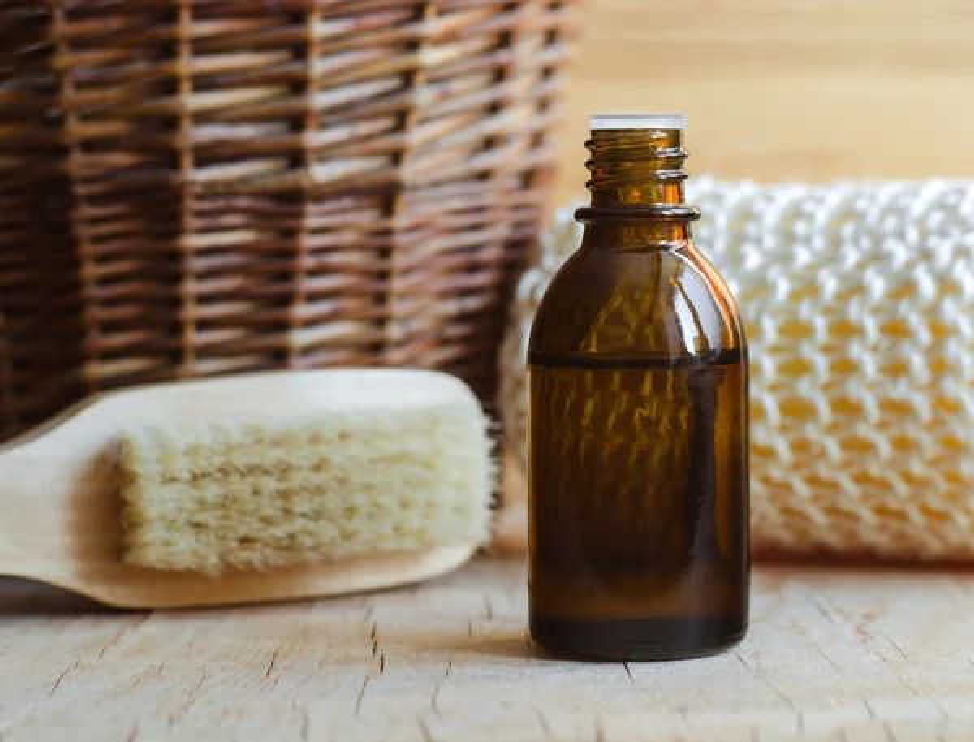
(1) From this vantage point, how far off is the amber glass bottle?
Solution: The depth is 33.9 cm.
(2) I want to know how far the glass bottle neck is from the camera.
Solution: Roughly 34.1 cm from the viewpoint.
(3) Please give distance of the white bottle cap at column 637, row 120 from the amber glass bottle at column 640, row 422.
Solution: Straight line: 5.1 cm.
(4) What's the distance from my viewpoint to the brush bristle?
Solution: Close to 38.4 cm.
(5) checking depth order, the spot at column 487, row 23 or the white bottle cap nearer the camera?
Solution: Pretty sure it's the white bottle cap.
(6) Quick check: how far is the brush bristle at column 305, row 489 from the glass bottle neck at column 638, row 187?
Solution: 9.2 cm or so.
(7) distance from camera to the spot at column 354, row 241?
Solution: 42.1 cm from the camera.
